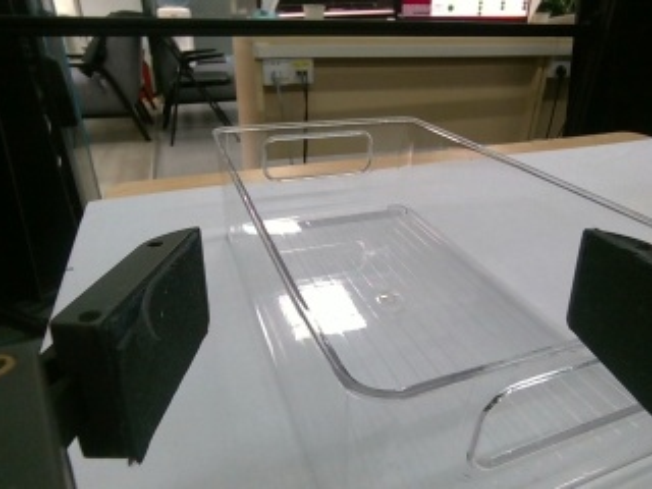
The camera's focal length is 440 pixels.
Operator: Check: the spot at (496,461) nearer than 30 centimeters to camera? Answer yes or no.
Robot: Yes.
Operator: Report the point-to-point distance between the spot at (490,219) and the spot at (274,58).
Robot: roughly 103 centimeters
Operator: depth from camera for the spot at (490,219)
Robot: Around 35 centimeters.
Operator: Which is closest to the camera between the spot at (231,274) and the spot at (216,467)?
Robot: The spot at (216,467) is closest.
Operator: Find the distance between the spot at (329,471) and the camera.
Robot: Close to 17 centimeters.
